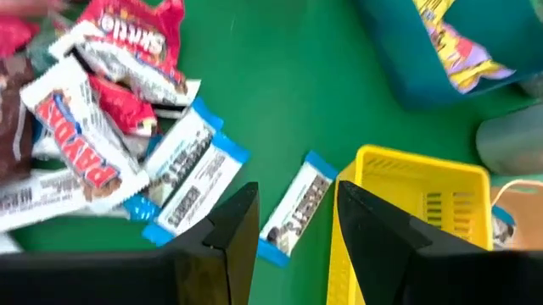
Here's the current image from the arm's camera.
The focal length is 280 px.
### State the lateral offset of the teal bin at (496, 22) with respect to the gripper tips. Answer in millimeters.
right by 212 millimeters

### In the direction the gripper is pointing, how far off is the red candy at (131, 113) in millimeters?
96 millimeters

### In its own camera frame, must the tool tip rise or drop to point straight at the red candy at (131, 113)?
up

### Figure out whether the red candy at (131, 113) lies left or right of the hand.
left

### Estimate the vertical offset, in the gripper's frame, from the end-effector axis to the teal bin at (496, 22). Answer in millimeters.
up by 81 millimeters

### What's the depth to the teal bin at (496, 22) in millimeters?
270 millimeters

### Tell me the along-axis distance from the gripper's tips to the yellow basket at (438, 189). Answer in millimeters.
120 millimeters

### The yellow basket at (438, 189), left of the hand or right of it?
right

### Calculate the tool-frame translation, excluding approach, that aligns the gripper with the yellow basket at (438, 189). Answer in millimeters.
right by 138 millimeters / down by 60 millimeters

